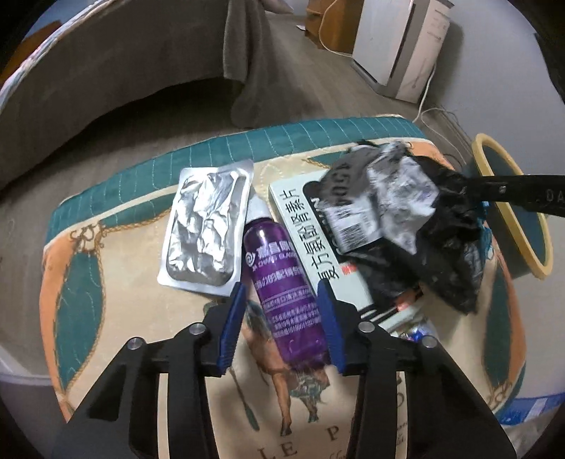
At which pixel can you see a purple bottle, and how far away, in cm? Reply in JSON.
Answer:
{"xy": [283, 282], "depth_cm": 12.1}

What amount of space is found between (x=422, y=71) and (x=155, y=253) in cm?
107.9

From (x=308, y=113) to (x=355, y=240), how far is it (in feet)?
2.03

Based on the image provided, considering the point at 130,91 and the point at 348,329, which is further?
the point at 130,91

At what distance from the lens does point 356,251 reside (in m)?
0.12

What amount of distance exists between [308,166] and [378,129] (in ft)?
0.35

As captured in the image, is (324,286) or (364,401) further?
(324,286)

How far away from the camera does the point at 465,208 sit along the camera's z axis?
0.11 meters

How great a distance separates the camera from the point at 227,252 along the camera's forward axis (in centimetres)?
12.7

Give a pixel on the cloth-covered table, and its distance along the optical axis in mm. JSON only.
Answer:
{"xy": [106, 282], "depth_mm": 130}

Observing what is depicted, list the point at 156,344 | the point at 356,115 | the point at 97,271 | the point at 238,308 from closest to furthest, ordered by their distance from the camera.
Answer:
the point at 156,344, the point at 238,308, the point at 97,271, the point at 356,115

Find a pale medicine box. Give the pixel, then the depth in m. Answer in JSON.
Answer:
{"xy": [311, 240], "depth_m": 0.137}

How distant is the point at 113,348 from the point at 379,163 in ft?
0.78

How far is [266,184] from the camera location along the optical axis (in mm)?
173

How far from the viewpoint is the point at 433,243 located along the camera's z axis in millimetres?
107

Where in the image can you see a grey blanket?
[124,71]

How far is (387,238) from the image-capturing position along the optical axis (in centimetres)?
11.3

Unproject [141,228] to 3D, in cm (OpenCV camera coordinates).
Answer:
(-11.6, -0.3, 15.0)

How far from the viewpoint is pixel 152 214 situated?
0.15 meters

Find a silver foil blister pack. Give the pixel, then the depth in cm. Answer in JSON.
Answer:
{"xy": [207, 226], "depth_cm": 13.6}

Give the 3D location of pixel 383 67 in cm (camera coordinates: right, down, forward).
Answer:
(41.9, -69.2, 64.2)

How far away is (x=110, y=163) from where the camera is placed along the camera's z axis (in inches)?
18.92
